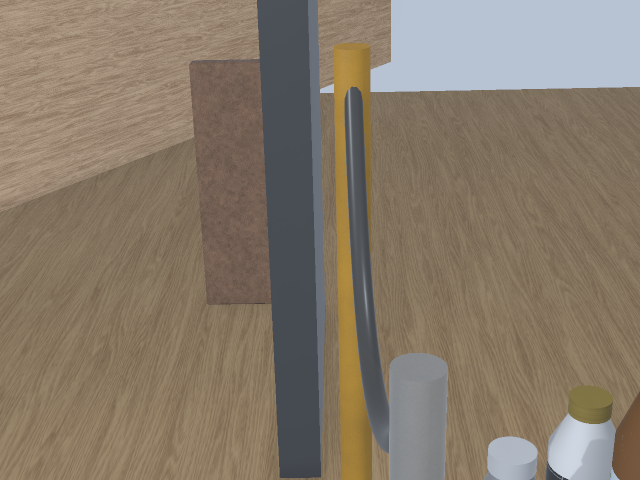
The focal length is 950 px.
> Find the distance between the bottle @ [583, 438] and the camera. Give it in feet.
2.2 ft.
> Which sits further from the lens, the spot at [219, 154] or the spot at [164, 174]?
The spot at [164, 174].
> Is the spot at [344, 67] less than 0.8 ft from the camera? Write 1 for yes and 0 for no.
0
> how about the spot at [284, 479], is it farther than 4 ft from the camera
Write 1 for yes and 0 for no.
1
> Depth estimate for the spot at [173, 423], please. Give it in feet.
7.0 ft.
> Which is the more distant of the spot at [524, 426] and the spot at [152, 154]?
The spot at [152, 154].
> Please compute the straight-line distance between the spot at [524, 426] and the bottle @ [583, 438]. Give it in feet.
4.8 ft.
